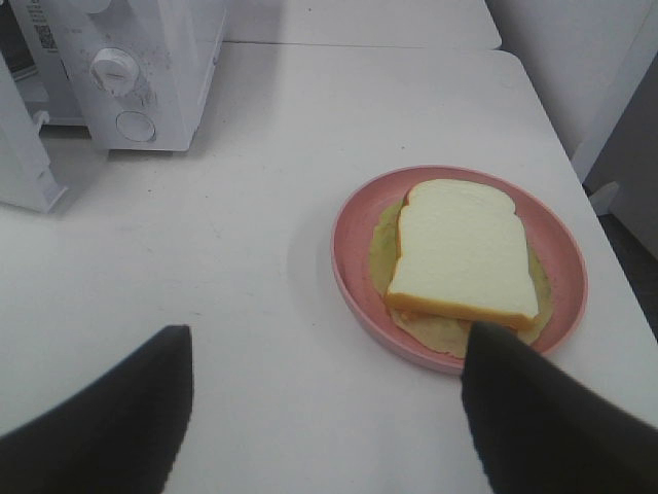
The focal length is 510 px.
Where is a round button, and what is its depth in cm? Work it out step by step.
Pixel: (136, 126)
Opposite edges: (116, 126), (154, 126)
Apparent size = 154 - 116 = 38 px
Real size ≈ 3.7 cm
Depth = focal length · real size / apparent size = 510 · 3.7 / 38 = 49.7 cm
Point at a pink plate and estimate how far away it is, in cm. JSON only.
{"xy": [553, 244], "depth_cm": 44.3}
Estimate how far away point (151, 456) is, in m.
0.094
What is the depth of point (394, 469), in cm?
33.6
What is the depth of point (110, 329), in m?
0.399
